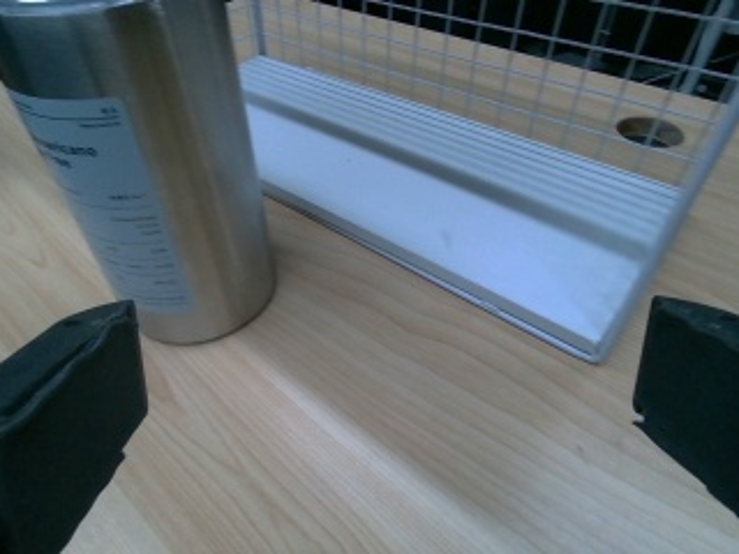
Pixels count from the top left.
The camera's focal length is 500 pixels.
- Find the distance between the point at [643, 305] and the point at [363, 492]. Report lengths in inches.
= 7.2
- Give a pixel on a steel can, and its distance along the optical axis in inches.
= [146, 162], 7.3 inches
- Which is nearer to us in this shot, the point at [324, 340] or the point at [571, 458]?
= point at [571, 458]
